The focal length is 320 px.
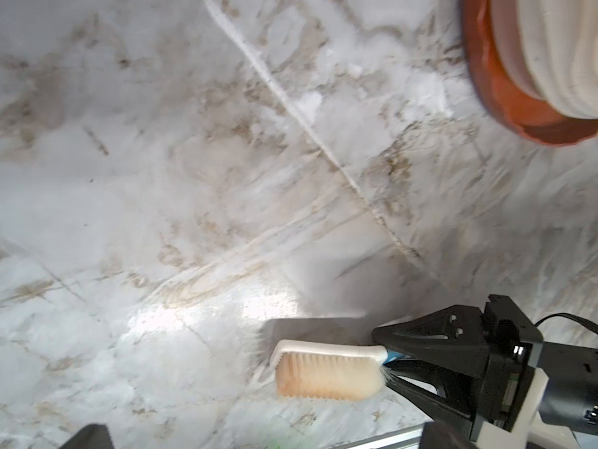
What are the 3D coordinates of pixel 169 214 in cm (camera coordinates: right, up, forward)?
(-8.4, 0.6, 19.8)

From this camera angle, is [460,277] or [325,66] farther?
[460,277]

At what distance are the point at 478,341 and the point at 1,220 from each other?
11.94 inches

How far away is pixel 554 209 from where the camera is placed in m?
0.342

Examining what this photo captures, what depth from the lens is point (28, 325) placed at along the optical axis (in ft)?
0.572

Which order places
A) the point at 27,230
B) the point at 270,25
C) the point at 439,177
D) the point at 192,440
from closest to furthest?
1. the point at 27,230
2. the point at 270,25
3. the point at 192,440
4. the point at 439,177

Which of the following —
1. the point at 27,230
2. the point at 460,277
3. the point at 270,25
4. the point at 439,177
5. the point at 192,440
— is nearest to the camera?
the point at 27,230

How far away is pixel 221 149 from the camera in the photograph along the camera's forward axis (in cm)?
20.5

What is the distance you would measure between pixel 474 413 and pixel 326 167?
182 mm

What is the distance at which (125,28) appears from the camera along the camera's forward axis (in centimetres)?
17.5

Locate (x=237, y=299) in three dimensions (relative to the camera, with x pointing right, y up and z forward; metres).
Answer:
(-0.046, -0.052, 0.226)

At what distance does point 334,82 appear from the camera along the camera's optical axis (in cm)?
22.8

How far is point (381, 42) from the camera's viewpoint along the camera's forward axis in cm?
23.6

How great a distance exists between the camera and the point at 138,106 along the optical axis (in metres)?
0.182

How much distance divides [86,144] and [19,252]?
71 mm

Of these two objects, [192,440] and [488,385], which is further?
[192,440]

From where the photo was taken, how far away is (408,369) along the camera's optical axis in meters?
0.250

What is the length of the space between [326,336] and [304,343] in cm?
3.9

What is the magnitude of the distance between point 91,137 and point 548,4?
27.2cm

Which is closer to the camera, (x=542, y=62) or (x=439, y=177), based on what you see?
(x=542, y=62)

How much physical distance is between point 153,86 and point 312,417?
271mm

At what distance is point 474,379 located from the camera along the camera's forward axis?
0.727 ft

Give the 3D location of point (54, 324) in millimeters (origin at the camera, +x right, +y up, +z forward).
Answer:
(-154, -59, 180)
